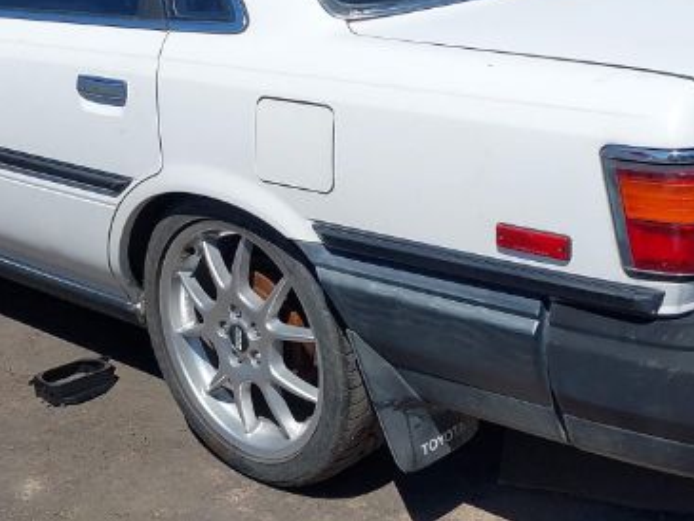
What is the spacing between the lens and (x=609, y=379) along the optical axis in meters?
2.42

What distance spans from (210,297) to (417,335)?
30.8 inches

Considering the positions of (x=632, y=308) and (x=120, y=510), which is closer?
(x=632, y=308)

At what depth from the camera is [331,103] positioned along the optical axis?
106 inches

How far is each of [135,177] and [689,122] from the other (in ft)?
4.64

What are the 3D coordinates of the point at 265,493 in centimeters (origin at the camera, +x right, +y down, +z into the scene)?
(-20, 56, 329)

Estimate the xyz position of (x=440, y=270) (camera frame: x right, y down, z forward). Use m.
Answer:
(0.18, 0.02, 2.60)

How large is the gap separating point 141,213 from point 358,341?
0.73m

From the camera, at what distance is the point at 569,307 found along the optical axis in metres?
2.48

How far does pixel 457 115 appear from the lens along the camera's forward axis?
2.50 meters

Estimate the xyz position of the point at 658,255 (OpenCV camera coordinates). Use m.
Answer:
(0.54, -0.01, 2.34)

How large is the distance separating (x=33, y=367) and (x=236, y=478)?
38.6 inches

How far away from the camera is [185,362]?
338 centimetres

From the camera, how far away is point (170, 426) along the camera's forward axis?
3.64 m

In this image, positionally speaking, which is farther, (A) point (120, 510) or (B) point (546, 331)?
(A) point (120, 510)

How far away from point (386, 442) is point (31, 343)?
1.69 m

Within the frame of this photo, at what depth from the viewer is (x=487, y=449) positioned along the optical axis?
3.41m

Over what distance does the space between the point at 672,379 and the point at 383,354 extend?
0.65 metres

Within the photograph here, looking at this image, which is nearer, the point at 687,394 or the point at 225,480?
the point at 687,394

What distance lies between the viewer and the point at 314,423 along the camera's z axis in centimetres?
305

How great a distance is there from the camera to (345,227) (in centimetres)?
272
